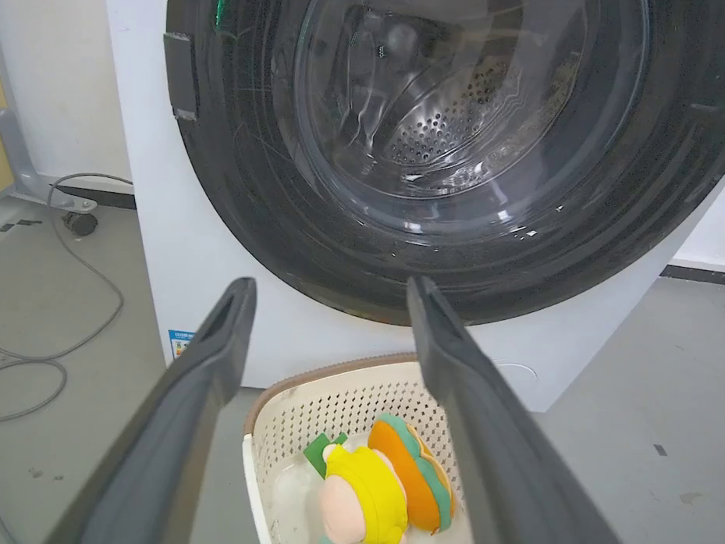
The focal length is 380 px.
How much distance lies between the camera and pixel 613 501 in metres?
0.584

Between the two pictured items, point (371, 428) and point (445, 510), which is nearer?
point (445, 510)

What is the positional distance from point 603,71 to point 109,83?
0.933 meters

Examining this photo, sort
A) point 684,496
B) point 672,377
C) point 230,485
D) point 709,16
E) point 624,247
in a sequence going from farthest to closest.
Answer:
point 672,377, point 684,496, point 230,485, point 624,247, point 709,16

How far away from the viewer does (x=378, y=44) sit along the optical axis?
1.173 feet

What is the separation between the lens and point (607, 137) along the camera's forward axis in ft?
1.260

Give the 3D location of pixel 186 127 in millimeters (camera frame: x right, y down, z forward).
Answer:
(-150, -123, 312)

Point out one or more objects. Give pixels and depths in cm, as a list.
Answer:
- washing machine door [280,229]: 38.4 cm
- white washing machine [155,229]: 40.8 cm
- steel drum [460,112]: 40.8 cm

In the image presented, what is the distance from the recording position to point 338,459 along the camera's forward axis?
0.495 m

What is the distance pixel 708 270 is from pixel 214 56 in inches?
57.21

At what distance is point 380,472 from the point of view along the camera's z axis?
0.471m

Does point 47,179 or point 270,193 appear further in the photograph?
point 47,179

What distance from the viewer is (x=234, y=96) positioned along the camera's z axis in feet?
1.012

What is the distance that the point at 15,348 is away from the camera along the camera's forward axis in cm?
60.0

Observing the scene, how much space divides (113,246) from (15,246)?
212 millimetres

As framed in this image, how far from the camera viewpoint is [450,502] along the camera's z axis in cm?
46.7

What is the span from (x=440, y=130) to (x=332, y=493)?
1.444 ft

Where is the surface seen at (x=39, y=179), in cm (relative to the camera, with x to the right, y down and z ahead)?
(-79.1, -22.6, 86.3)
